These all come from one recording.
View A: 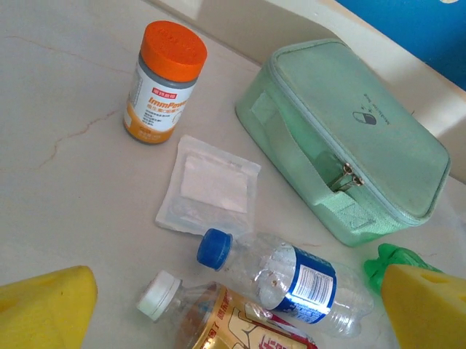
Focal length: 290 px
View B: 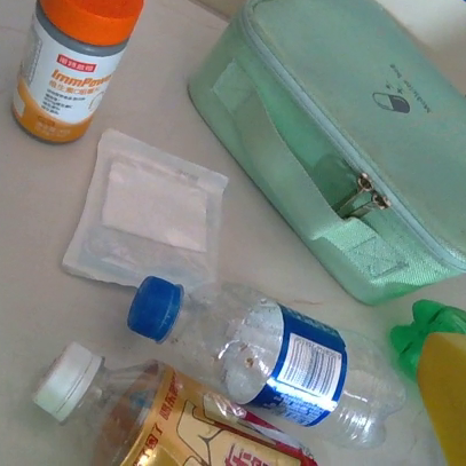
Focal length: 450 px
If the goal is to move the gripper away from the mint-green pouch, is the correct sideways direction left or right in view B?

Left.

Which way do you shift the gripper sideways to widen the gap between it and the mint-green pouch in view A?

Left.

